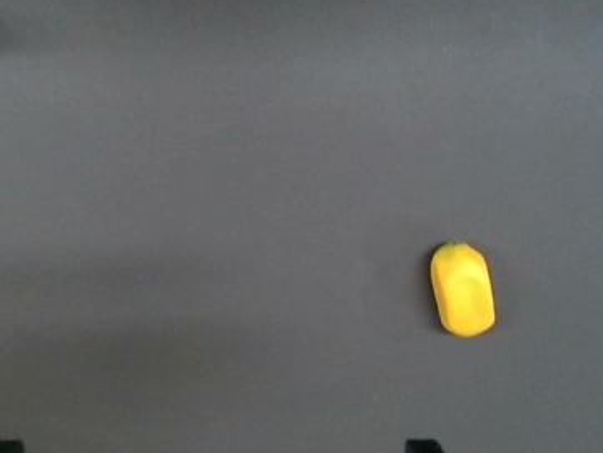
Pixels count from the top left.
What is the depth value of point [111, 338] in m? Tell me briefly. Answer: 0.582 m.
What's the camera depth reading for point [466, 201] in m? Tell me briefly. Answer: It's about 0.567 m away.
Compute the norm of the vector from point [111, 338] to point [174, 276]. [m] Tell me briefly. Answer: Close to 0.085 m.
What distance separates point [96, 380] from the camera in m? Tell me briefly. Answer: Around 0.589 m.
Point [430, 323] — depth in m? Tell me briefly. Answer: Depth: 0.588 m.
